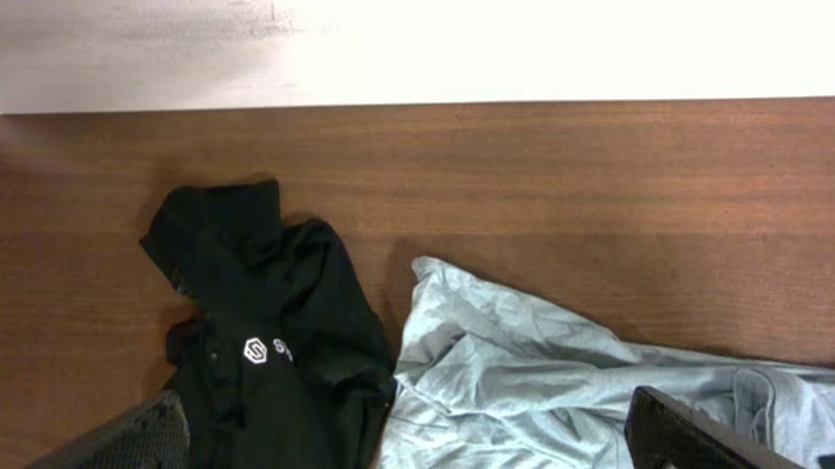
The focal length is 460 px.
Is the cloth @ (283, 380) rightward of where the gripper currently is?
1: Yes 2: No

2

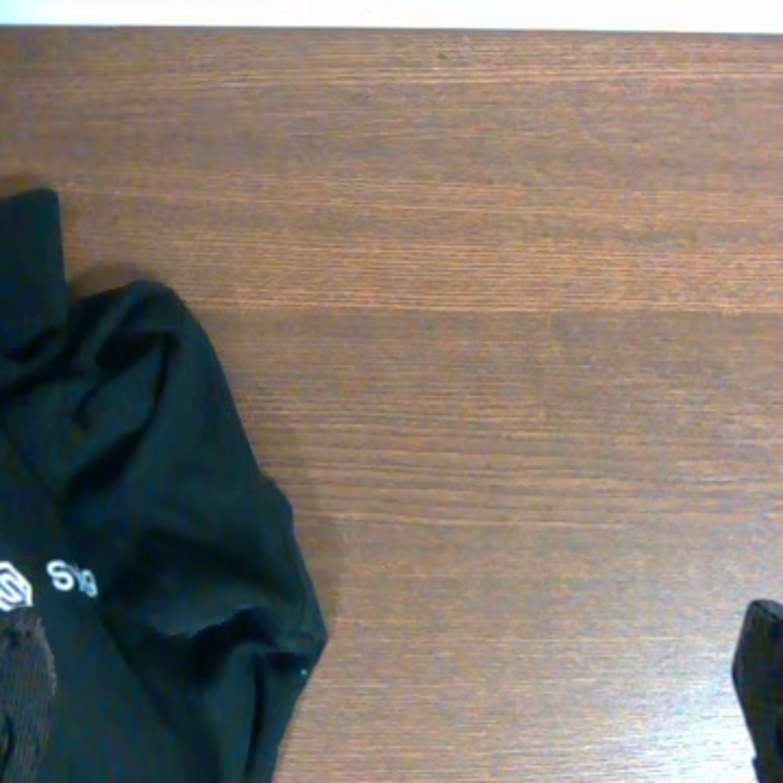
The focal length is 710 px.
Is the cloth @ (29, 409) rightward of where the gripper currently is?
1: Yes 2: No

2

